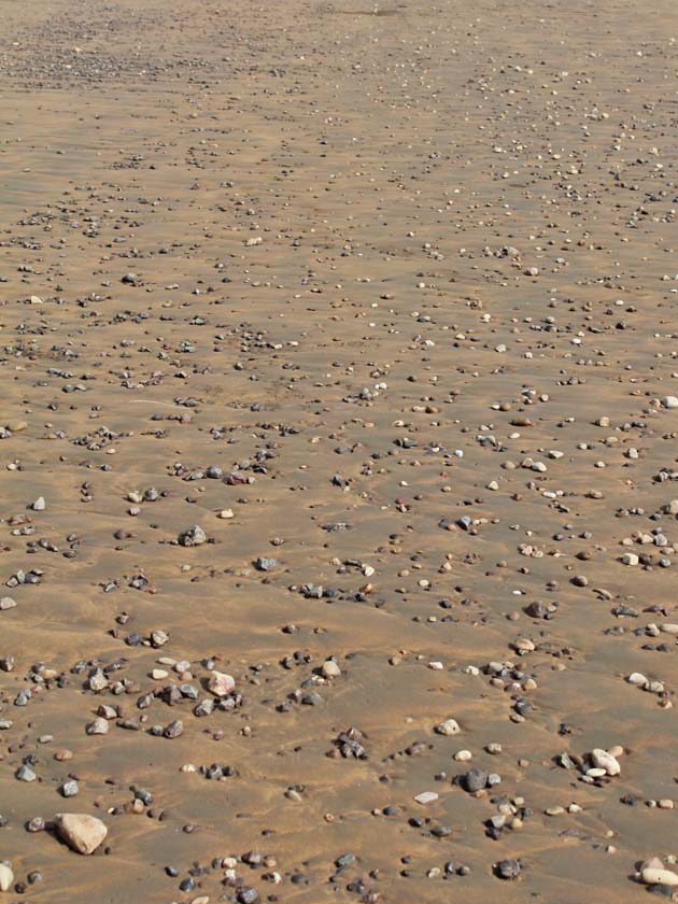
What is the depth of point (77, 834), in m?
4.184
